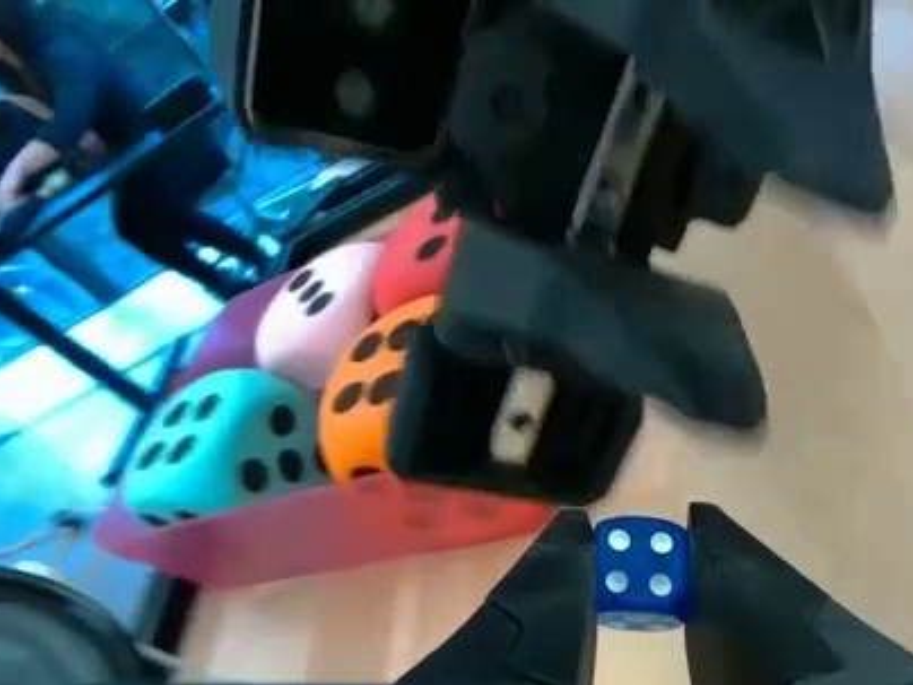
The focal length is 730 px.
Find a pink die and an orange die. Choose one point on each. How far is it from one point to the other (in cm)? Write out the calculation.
Pink die: at (319, 313), depth ≈ 37.3 cm
Orange die: at (364, 383), depth ≈ 30.8 cm
Offset across the image ≈ 5.5 cm
Depth offset = 37.3 - 30.8 = 6.5 cm
Distance = √(offset across the image² + depth offset²) = √(5.5² + 6.5²) = 8.5 cm
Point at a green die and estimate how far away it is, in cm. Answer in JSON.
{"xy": [229, 441], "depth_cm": 34.9}
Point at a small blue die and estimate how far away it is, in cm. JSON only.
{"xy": [645, 579], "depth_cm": 9.5}
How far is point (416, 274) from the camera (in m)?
0.35
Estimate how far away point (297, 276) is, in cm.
41.9
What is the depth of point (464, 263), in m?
0.15
